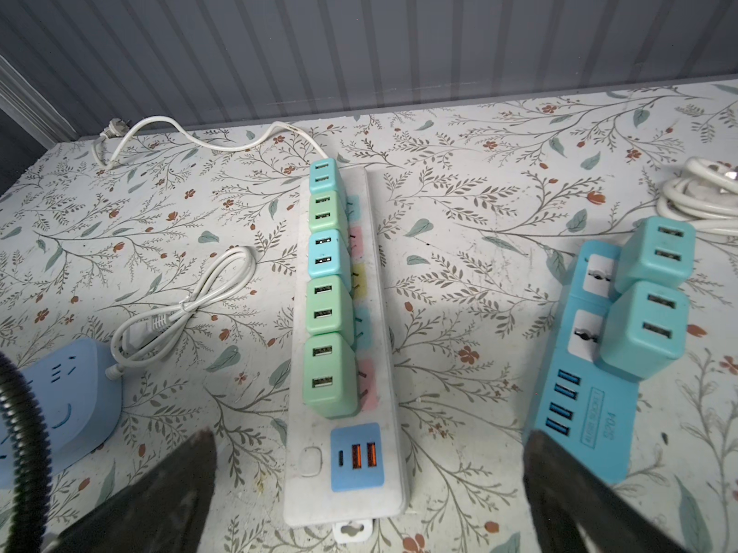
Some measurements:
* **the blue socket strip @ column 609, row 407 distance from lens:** 19cm
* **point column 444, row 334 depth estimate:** 26cm
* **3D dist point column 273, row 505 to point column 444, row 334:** 17cm
